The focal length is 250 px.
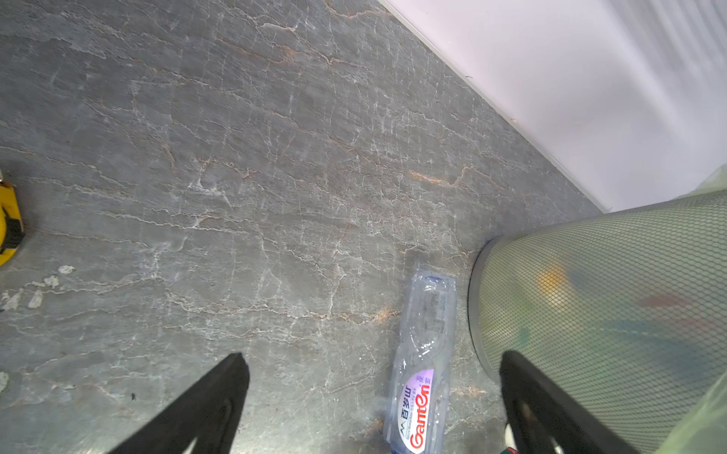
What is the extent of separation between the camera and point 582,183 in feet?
1.807

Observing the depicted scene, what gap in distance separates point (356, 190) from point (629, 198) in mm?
674

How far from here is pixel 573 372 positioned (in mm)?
240

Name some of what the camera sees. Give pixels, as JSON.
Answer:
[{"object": "yellow tape measure", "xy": [8, 224]}]

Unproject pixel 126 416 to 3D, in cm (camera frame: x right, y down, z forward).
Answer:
(-16.8, 12.6, 17.8)

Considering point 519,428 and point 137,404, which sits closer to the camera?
point 519,428

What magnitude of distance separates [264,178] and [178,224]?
0.078 meters

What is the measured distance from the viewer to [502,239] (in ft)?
1.188

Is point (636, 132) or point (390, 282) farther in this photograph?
point (636, 132)

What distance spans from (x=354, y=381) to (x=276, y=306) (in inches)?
4.20

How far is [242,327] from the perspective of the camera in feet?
0.714

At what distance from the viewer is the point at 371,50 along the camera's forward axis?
329 mm

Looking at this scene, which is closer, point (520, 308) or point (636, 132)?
point (520, 308)

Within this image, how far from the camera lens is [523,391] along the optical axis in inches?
3.12

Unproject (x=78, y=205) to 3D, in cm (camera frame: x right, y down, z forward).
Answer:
(-20.6, -1.2, 18.2)

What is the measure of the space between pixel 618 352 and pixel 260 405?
0.299 meters

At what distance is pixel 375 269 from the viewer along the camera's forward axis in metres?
0.285

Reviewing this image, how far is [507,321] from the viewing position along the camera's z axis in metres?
0.297
